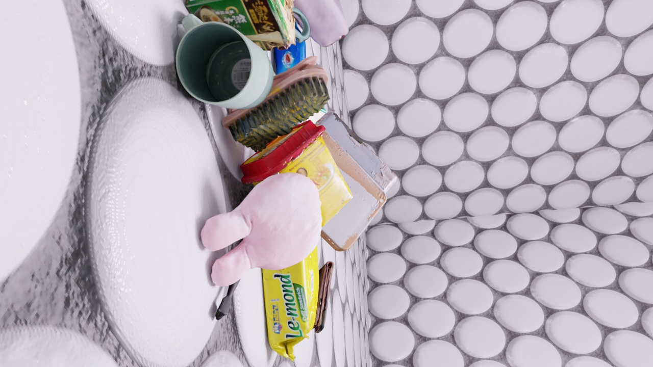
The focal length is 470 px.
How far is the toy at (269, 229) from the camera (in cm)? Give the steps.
Edges: (201, 243), (320, 206)
True size ≈ 14.6 cm
Apparent size = √((320 − 201)² + (243 − 206)²) = 125 px
Distance from the camera = focal length × true size / apparent size = 470 × 14.6 / 125 = 54.9 cm
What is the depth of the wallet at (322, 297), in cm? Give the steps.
Edges: (327, 261), (316, 332)
True size ≈ 13.9 cm
Apparent size = √((327 − 316)² + (332 − 261)²) = 72 px
Distance from the camera = focal length × true size / apparent size = 470 × 13.9 / 72 = 90.7 cm
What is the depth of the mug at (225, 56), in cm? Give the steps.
Edges: (175, 65), (272, 65)
True size ≈ 10.8 cm
Apparent size = 272 − 175 = 97 px
Distance from the camera = focal length × true size / apparent size = 470 × 10.8 / 97 = 52.3 cm
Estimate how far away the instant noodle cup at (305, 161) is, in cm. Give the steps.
Edges: (269, 143), (327, 223)
True size ≈ 13.8 cm
Apparent size = √((327 − 269)² + (223 − 143)²) = 99 px
Distance from the camera = focal length × true size / apparent size = 470 × 13.8 / 99 = 65.5 cm
